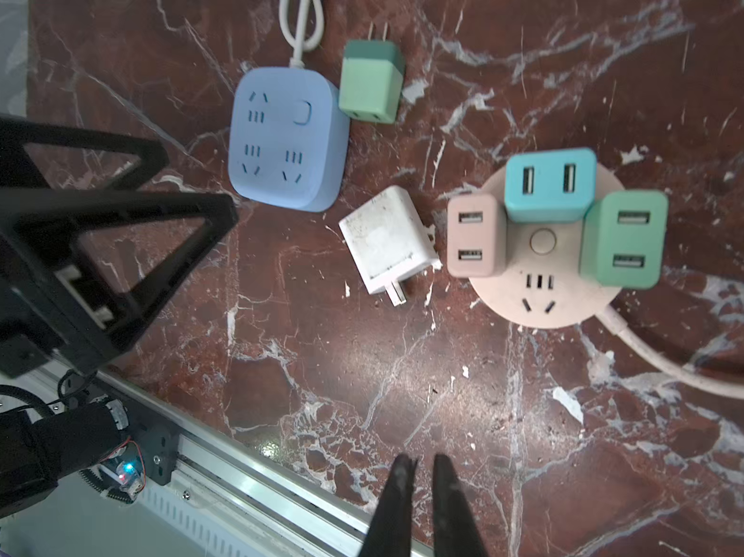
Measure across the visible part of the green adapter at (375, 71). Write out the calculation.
True span ~ 4.5 cm
Endpoints: (342, 68), (403, 75)
Span in the image = sqrt((403 - 342)**2 + (75 - 68)**2) = 61 px
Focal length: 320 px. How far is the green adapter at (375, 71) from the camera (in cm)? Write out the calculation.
Depth = focal length * true span / span in the image = 320 * 4.5 / 61 = 23.6 cm
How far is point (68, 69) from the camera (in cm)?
38.6
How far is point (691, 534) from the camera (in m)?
0.206
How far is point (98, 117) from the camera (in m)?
0.374
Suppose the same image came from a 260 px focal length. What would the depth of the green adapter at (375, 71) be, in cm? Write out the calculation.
Depth = focal length * true span / span in the image = 260 * 4.5 / 61 = 19.2 cm
